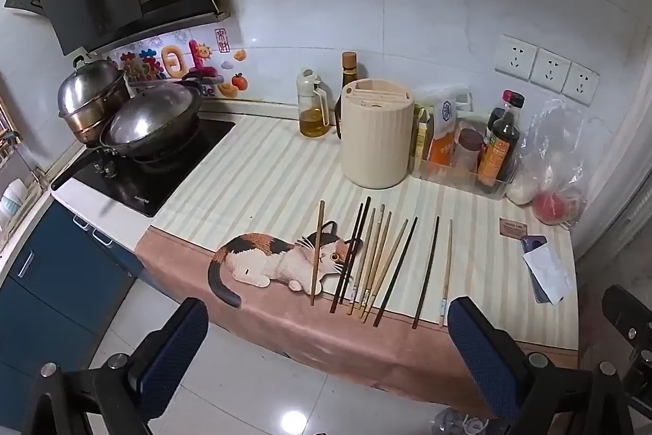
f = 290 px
Q: Is the cream slotted utensil holder more than 7.2 in wide, edge to edge? Write 1 for yes and 0 for no.
A: 0
Q: So how far is the wok near (153, 118) from the striped cat-print mat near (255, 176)?
A: 12.8 in
